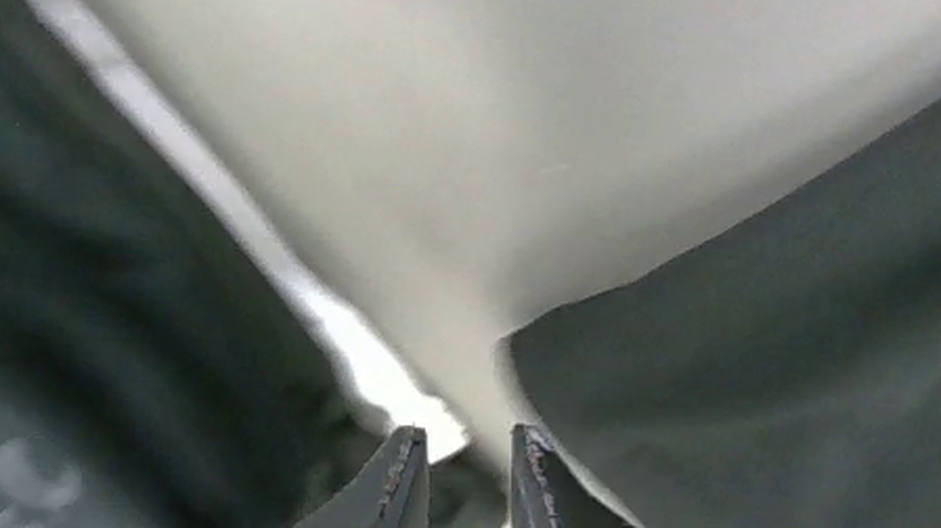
(1) Please report the distance between the fingertips and the black cloth at column 858, row 399. Report lengths in centimeters. Round it. Tell me briefly.
Solution: approx 7 centimetres
